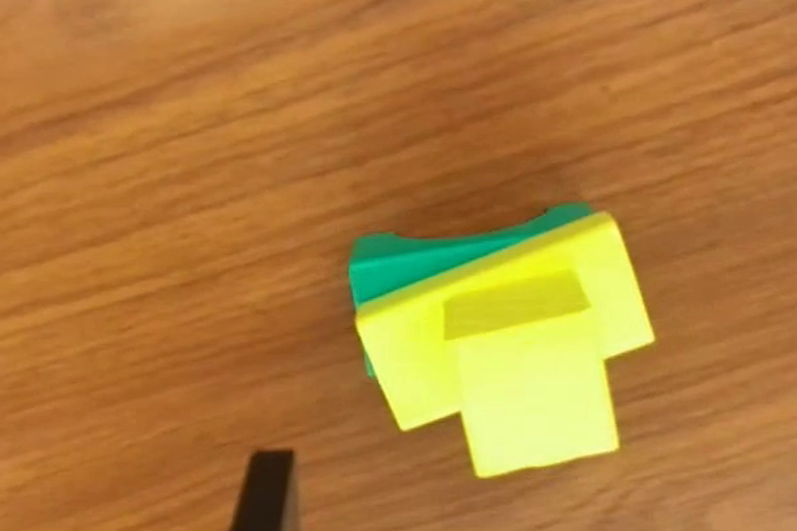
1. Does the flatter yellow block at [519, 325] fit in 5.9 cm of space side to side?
Yes
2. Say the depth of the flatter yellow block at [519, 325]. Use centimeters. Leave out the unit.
18.2
